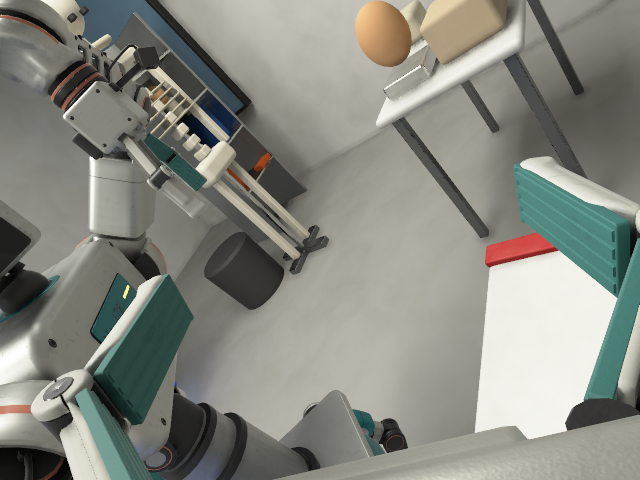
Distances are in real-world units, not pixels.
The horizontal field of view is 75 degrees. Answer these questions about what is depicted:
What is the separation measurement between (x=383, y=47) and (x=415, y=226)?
107.2cm

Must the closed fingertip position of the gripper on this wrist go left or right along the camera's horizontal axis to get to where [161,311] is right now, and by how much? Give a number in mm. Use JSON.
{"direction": "left", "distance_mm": 71}

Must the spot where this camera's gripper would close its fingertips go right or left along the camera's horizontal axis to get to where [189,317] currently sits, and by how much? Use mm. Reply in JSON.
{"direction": "left", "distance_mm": 65}

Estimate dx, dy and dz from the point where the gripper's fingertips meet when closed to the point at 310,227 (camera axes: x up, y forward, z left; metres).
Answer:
(0.097, 2.965, 0.080)

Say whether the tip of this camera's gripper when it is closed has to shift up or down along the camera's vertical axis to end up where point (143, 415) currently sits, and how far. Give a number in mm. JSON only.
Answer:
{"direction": "down", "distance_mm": 55}

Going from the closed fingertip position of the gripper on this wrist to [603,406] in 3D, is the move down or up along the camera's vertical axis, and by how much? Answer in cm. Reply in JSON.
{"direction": "down", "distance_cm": 1.8}

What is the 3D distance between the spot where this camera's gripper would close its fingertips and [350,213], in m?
2.788

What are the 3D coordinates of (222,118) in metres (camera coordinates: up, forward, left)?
(1.047, 3.572, 0.840)

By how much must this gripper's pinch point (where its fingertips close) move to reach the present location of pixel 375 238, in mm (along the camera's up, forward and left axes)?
(12, 2314, -325)

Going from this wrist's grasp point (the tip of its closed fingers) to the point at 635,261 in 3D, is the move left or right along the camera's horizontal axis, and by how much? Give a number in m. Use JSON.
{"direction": "right", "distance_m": 0.061}

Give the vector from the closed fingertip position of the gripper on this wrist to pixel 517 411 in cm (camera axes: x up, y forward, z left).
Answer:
(-19.8, 31.2, -22.3)

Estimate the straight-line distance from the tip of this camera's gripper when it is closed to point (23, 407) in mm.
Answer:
403

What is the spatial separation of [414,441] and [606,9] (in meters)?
2.642

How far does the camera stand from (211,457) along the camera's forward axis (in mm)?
744

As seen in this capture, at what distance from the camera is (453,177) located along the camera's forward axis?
234.8cm

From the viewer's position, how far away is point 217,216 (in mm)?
5338

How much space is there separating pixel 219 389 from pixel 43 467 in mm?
2302

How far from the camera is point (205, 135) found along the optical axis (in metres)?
3.512

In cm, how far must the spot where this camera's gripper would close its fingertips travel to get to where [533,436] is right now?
42.0

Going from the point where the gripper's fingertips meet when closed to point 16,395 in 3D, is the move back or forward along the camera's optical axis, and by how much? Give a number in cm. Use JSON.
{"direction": "forward", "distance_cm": 24.0}
